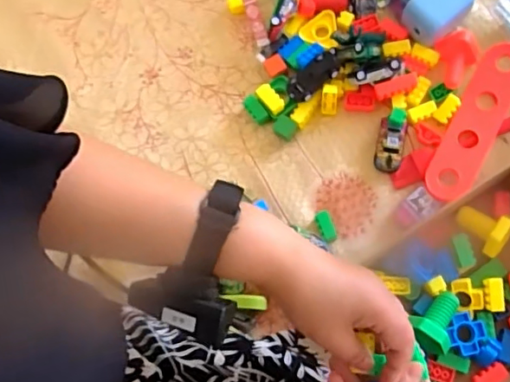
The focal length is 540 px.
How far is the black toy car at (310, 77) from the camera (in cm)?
61.3
